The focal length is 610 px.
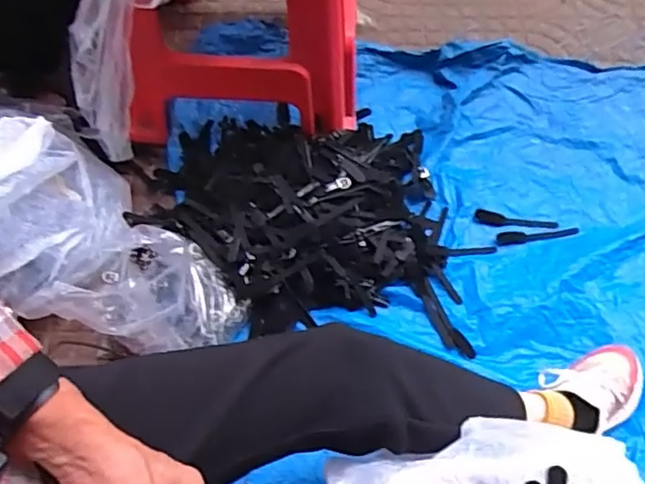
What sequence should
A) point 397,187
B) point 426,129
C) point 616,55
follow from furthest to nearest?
point 616,55
point 426,129
point 397,187

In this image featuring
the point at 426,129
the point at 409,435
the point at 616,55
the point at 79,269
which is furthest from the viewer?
the point at 616,55

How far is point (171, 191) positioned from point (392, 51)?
0.529 metres

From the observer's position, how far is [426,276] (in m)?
0.954

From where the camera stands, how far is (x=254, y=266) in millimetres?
909

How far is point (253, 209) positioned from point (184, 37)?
0.473m

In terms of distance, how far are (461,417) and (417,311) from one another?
0.973ft

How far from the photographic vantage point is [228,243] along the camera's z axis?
36.08 inches

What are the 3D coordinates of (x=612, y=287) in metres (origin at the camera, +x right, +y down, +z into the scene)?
(0.458, 0.072, 0.964)

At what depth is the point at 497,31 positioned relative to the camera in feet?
4.251

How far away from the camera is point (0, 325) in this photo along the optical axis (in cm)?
39.7

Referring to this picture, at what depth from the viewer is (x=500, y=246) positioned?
1016 mm

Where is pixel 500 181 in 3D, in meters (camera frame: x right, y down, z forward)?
(0.317, -0.107, 1.085)

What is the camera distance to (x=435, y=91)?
1.170 metres

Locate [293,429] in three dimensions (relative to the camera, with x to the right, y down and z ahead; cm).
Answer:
(-2.5, 16.5, 53.7)

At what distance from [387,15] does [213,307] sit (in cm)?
80.4

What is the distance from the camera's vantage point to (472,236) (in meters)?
1.019

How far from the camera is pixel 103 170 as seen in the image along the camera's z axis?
0.994 m

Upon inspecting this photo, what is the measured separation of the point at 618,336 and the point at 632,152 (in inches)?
15.61

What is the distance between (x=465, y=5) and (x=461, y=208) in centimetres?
52.9

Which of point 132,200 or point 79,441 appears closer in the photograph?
point 79,441

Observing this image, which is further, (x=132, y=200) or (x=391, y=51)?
(x=391, y=51)

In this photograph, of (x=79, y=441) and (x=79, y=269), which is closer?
(x=79, y=441)
